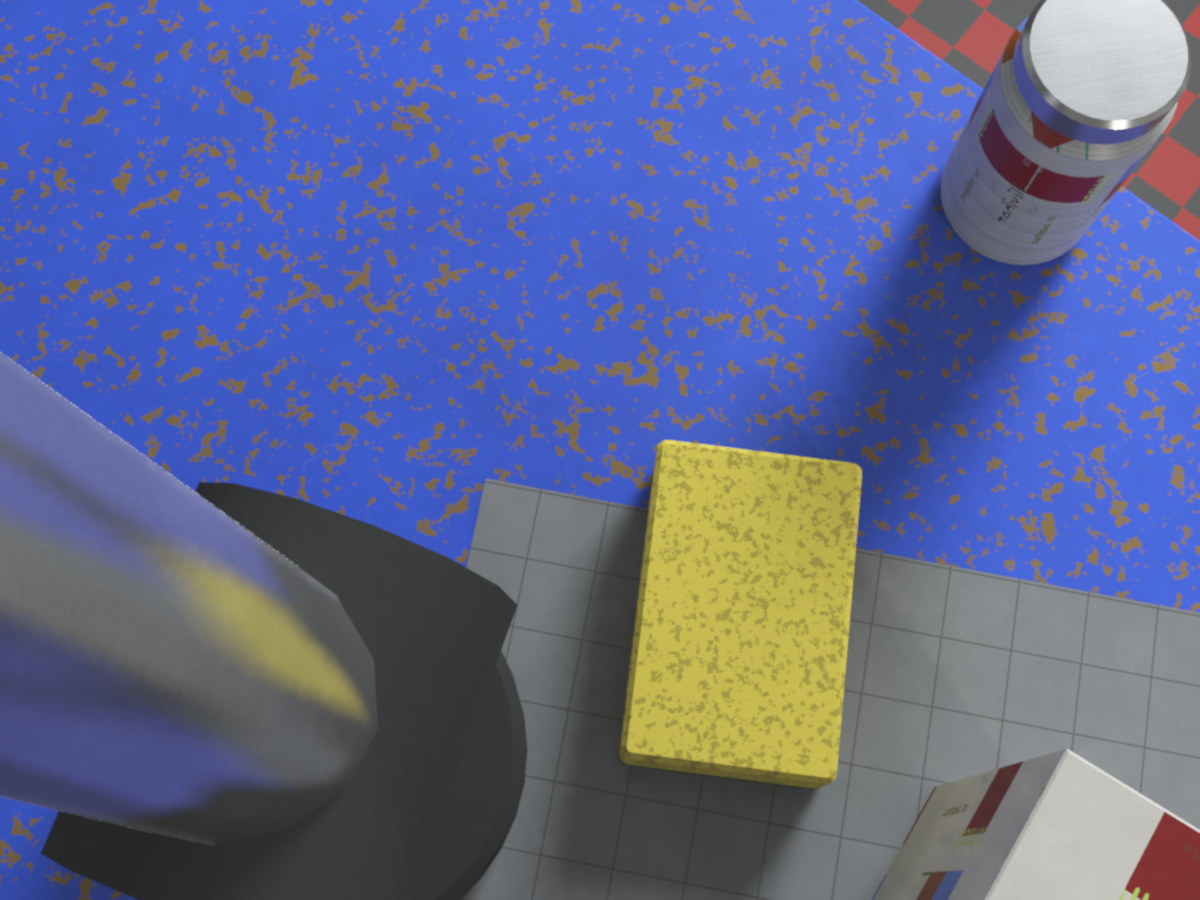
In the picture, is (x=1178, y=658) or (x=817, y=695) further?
(x=1178, y=658)

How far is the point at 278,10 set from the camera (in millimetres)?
654

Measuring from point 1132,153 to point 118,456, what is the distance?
0.368 meters

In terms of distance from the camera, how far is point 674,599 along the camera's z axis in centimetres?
55.5

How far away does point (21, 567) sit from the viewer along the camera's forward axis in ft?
0.867

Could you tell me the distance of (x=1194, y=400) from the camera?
24.21 inches

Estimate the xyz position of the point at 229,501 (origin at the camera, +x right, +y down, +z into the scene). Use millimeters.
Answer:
(-104, 14, 448)

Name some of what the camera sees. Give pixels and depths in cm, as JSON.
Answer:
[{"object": "jar", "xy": [1063, 124], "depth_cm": 52.3}]

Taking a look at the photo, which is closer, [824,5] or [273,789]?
[273,789]

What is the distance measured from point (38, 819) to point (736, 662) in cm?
25.4

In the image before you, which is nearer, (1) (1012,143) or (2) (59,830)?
(2) (59,830)

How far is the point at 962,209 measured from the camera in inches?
24.02

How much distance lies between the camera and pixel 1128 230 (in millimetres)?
634

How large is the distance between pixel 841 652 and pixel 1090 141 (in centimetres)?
19.1

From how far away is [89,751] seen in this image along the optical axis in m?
0.314

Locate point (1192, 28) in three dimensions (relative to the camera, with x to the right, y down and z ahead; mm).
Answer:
(632, -450, 1696)

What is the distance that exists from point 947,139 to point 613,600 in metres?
0.233

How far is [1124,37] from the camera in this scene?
52.4 centimetres
